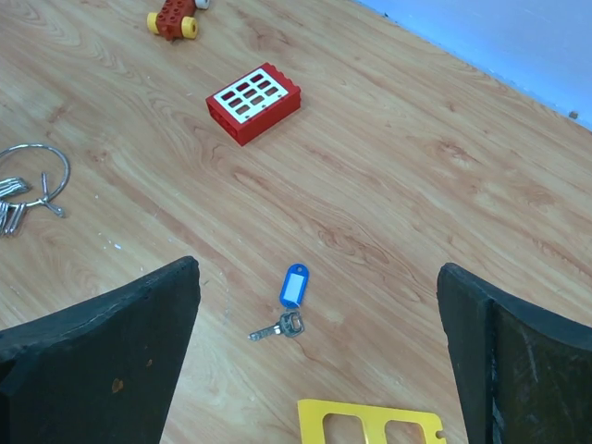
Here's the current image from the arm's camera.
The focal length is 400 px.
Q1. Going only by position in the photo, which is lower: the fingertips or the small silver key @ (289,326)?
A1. the small silver key @ (289,326)

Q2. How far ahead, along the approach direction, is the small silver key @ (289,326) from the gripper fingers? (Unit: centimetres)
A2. ~8.8 cm

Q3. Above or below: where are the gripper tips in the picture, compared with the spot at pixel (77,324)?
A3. above

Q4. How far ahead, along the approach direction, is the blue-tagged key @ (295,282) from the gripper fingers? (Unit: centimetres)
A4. ~13.0 cm

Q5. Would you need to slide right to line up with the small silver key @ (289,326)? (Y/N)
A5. N

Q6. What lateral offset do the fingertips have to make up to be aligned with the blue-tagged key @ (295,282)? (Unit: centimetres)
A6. left 3.4 cm

